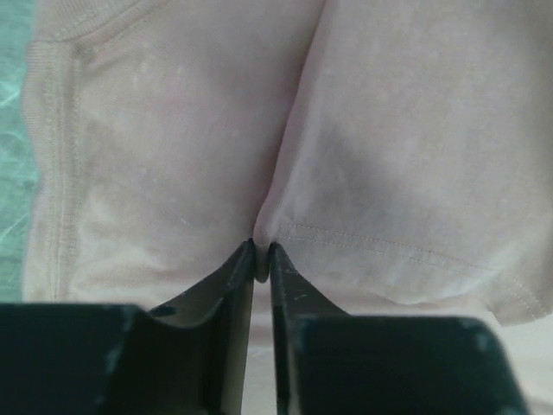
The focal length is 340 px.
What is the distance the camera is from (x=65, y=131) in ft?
0.40

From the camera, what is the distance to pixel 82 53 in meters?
0.11

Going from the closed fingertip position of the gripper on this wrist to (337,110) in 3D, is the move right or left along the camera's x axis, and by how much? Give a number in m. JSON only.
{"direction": "right", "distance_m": 0.029}

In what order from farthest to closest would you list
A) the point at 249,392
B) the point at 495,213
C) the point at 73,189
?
the point at 249,392 > the point at 495,213 > the point at 73,189

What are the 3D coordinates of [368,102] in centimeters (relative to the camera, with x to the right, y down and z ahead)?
(3.5, -4.0, 12.7)

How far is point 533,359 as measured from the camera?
24.4 centimetres

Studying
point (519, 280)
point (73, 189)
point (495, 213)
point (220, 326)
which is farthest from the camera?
point (519, 280)

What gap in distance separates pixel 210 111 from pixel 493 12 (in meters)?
0.10

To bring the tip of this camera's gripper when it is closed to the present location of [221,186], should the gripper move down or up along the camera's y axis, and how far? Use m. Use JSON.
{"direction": "up", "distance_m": 0.027}

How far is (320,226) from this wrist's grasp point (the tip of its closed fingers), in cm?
2.8

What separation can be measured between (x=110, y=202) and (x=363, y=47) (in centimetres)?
11.4

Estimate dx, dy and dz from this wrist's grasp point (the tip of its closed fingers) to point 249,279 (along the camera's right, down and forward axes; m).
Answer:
(-0.005, 0.011, -0.009)

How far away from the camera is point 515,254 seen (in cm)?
17.6

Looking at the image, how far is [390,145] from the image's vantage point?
0.454 feet

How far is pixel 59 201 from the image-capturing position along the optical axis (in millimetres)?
136

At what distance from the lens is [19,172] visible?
0.427 feet

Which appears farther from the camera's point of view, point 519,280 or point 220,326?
point 519,280

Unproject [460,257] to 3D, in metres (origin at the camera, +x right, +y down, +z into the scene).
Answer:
(0.095, 0.024, 0.172)

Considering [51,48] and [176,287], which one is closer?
[51,48]

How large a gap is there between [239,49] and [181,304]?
85 mm

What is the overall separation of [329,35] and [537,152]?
109 mm

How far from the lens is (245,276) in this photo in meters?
0.13

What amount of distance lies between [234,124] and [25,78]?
0.07 m

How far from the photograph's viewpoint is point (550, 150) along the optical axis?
14.5 centimetres

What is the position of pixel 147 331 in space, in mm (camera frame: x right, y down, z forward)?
(-16, 15, 41)

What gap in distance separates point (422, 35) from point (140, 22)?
0.10 metres
